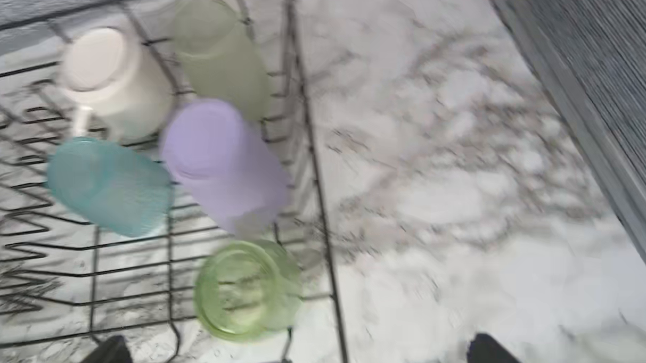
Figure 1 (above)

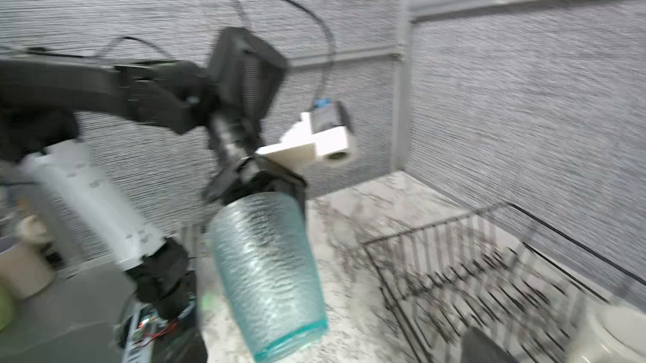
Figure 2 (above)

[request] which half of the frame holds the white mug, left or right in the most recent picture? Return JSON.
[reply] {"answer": "right"}
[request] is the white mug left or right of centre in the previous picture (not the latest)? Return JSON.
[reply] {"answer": "left"}
